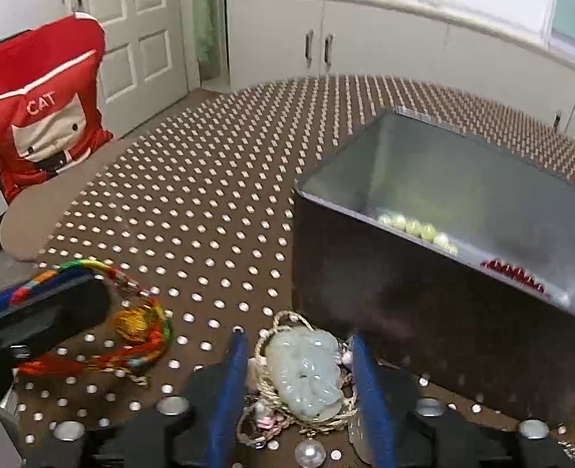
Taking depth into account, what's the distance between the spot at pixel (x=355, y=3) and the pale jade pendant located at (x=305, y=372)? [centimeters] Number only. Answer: 101.4
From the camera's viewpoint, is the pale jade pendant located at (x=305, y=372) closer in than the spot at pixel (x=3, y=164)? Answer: Yep.
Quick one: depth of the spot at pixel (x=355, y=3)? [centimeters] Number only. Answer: 83.2
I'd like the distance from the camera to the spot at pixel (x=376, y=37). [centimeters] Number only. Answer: 86.1
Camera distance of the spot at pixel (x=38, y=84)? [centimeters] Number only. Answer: 66.1
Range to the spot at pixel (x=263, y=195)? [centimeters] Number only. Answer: 22.1
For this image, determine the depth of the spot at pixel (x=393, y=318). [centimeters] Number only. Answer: 12.7
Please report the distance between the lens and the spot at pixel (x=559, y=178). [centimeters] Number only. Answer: 13.5
